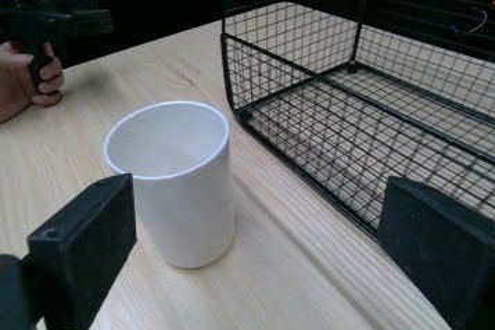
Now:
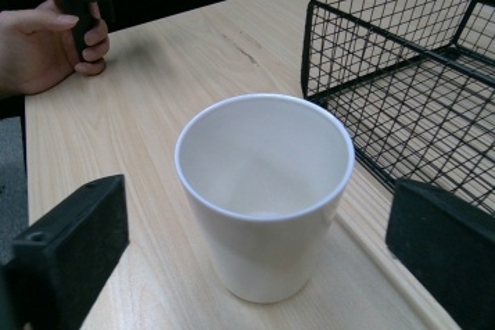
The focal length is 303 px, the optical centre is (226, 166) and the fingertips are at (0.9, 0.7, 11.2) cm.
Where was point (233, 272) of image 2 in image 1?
[170, 246]
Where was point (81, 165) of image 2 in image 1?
[40, 182]
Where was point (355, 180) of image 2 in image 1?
[271, 170]
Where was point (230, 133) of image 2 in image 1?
[154, 134]
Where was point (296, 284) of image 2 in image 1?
[220, 250]
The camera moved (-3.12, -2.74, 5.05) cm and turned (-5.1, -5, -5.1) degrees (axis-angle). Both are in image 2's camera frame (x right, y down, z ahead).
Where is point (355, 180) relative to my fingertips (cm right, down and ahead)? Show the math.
Same point in image 1: (271, 170)
Lens distortion: small
Corrected for the turn = (271, 170) rotated by (5.1, 5, 5.1) degrees = (299, 148)
Shift in x = 299 − 355 = -56 px
Pixels from centre = 299 − 226 = 73 px
Depth = (focal length × move right − pixels from centre × move ahead) / shift = (303 × (-3.12) − 73 × 5.05) / (-56) = (-945.36 − 368.65) / (-56) = -1314.01 / (-56) = 23.5 cm
Right of the camera = (x − centre x) × depth / focal length = (355 − 226) × 23.5 / 303 = 10.0 cm
Down from the camera = (y − centre y) × depth / focal length = (180 − 166) × 23.5 / 303 = 1.1 cm
From the fingertips = (right, down, depth) − fingertips = (10.0, 1.1, 23.5) − (0.9, 0.7, 11.2) = (9.1, 0.4, 12.3) cm
Would closing now pinch that exact spot? no
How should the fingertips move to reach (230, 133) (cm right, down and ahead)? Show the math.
Same point in image 1: (154, 134)
Lens distortion: small
Corrected for the turn = (154, 134) rotated by (5.1, 5, 5.1) degrees = (185, 102)
Shift in x = 185 − 230 = -45 px
Pixels from centre = 185 − 226 = -41 px
Depth = (focal length × move right − pixels from centre × move ahead) / shift = (303 × (-3.12) − (-41) × 5.05) / (-45) = (-945.36 − (-207.05)) / (-45) = -738.31 / (-45) = 16.4 cm
Right of the camera = (x − centre x) × depth / focal length = (230 − 226) × 16.4 / 303 = 0.2 cm
Down from the camera = (y − centre y) × depth / focal length = (133 − 166) × 16.4 / 303 = -1.8 cm
From the fingertips = (right, down, depth) − fingertips = (0.2, -1.8, 16.4) − (0.9, 0.7, 11.2) = (-0.7, -2.5, 5.2) cm
Would closing now pinch that exact spot? no
